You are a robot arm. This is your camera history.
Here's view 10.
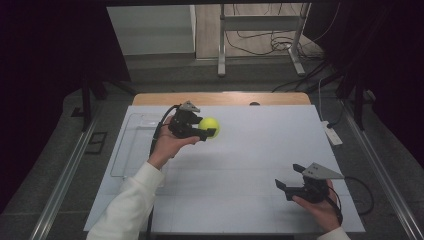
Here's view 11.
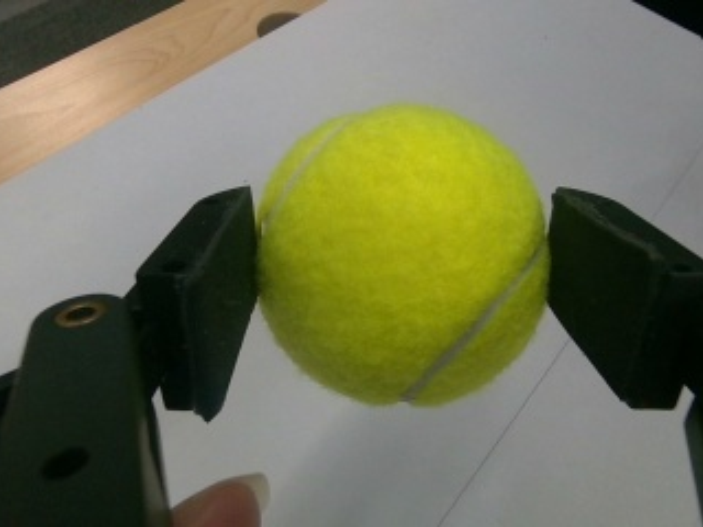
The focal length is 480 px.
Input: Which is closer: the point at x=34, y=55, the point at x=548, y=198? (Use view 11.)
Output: The point at x=548, y=198.
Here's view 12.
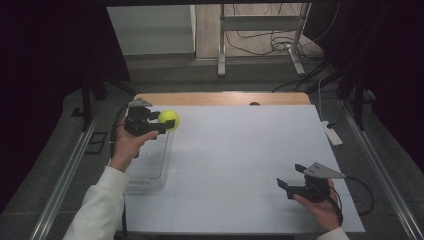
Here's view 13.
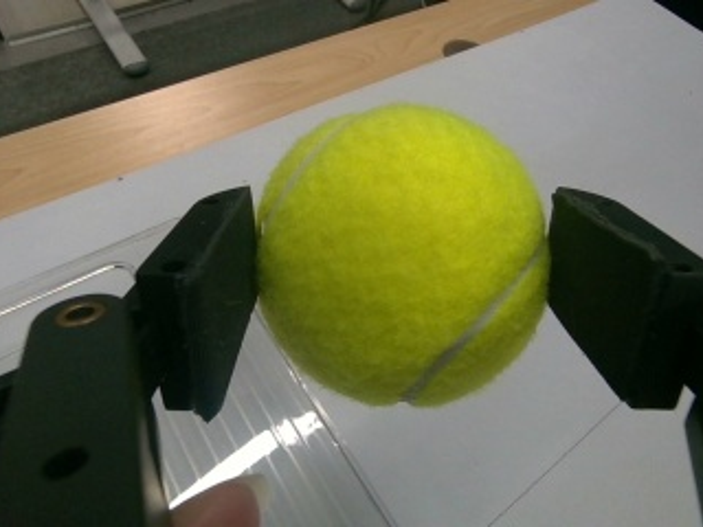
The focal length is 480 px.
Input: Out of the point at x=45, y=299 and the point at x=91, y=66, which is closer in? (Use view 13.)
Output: The point at x=45, y=299.
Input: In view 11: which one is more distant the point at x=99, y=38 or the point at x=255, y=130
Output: The point at x=99, y=38.
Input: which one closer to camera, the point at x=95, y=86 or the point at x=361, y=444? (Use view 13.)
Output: The point at x=361, y=444.
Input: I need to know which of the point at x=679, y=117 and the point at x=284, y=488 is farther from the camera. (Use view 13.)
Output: The point at x=679, y=117.
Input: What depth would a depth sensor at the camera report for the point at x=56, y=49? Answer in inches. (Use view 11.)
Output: 52 in.
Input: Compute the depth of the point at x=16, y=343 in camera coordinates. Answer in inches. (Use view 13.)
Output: 10 in.
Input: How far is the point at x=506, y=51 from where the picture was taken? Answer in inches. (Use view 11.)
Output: 15 in.
